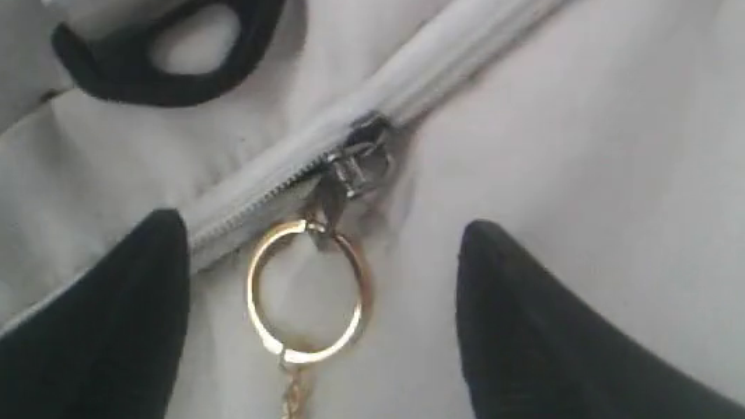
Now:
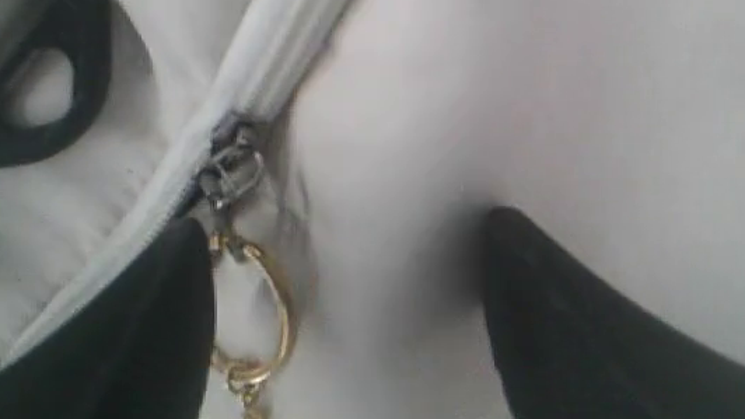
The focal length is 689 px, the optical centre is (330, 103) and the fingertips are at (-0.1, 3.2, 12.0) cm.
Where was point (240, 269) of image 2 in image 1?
[320, 255]
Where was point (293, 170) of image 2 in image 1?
[405, 178]
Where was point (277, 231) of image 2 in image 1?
[366, 228]
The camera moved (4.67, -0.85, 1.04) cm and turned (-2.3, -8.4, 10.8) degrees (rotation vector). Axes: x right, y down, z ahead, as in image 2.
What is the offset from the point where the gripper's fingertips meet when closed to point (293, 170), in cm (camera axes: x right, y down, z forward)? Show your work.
Match in image 1: (405, 178)
Lens distortion: small
Without the rotation = (405, 178) rotated by (2.3, 8.4, -10.8) degrees = (519, 127)
Disparity in x = 519 - 293 = 226 px
Pixels from centre = 519 - 330 = 189 px
Depth = (focal length * move right - pixels from centre * move ahead) / disparity = (689 * 4.67 - 189 * 1.04) / 226 = (3217.63 - 196.56) / 226 = 3021.07 / 226 = 13.4 cm
Right of the camera = (x - centre x) * depth / focal length = (293 - 330) * 13.4 / 689 = -0.7 cm
Down from the camera = (y - centre y) * depth / focal length = (170 - 103) * 13.4 / 689 = 1.3 cm
Offset = (right, down, depth) - fingertips = (-0.7, 1.3, 13.4) - (-0.1, 3.2, 12.0) = (-0.6, -1.9, 1.4) cm
Is that point where the fingertips would close? no
